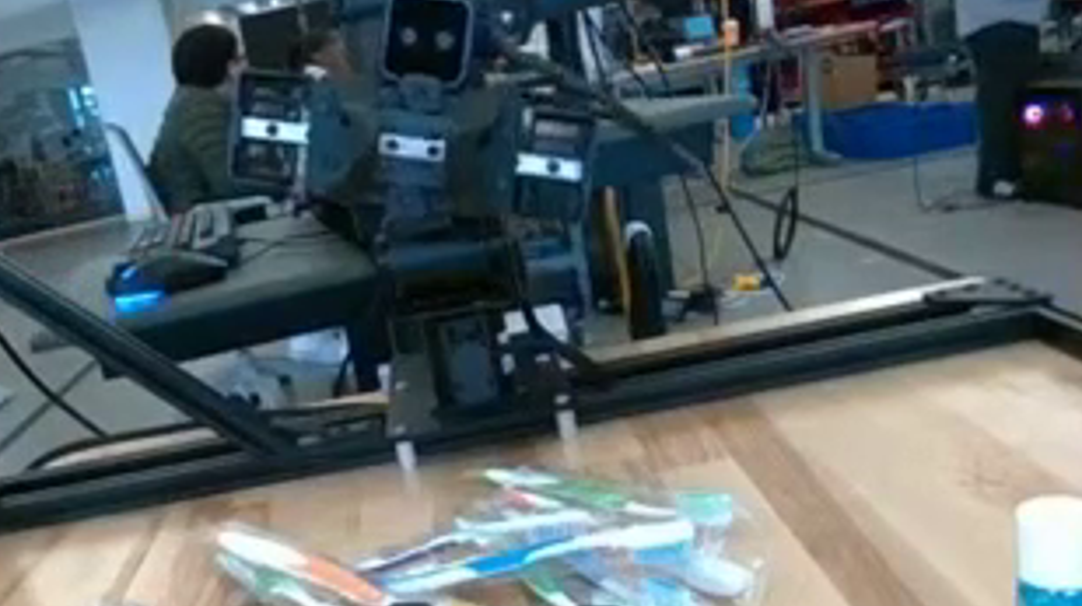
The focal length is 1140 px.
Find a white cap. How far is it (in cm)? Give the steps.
Position in the image: (1062, 520)
Opposite edges: (1060, 499), (1060, 590)
Size in pixels = 590 − 499 = 91 px
True size ≈ 2.6 cm
Distance = focal length × true size ÷ size in pixels = 1140 × 2.6 ÷ 91 = 32.6 cm
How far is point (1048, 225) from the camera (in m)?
4.166
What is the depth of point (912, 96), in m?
5.559
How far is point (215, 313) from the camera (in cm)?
112.1
